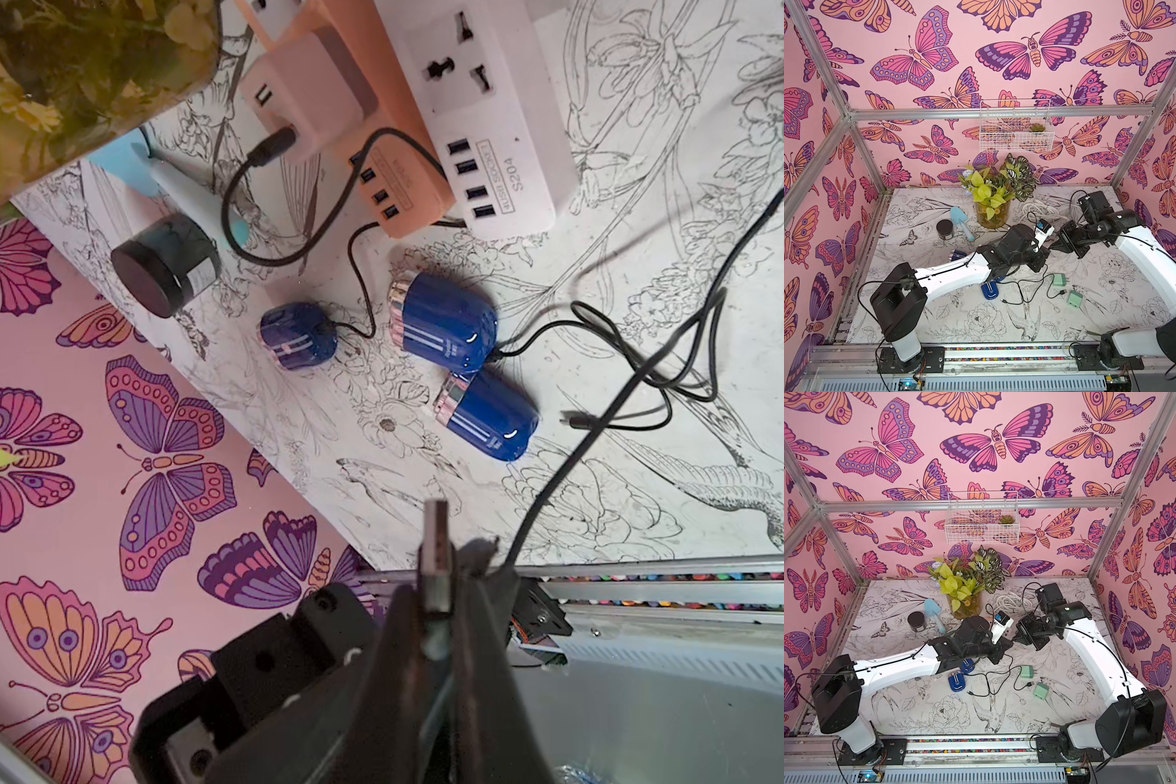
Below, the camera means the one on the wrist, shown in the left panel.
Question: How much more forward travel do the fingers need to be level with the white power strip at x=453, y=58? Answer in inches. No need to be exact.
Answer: The white power strip at x=453, y=58: 7 in.

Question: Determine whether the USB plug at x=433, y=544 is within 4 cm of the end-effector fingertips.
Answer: yes

